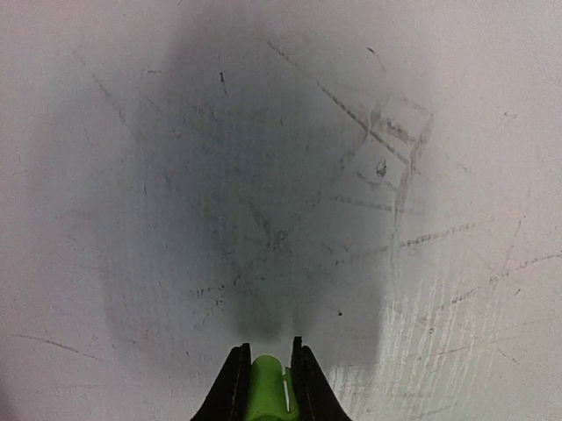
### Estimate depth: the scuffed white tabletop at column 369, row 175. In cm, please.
Approximately 10.0 centimetres

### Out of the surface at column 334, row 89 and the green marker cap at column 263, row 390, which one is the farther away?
The surface at column 334, row 89

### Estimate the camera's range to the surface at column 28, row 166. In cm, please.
Approximately 10.9 centimetres

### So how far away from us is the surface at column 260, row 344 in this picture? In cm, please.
Approximately 10.5 centimetres

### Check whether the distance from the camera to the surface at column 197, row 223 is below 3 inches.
Nope

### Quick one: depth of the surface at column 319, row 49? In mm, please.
Approximately 99 millimetres

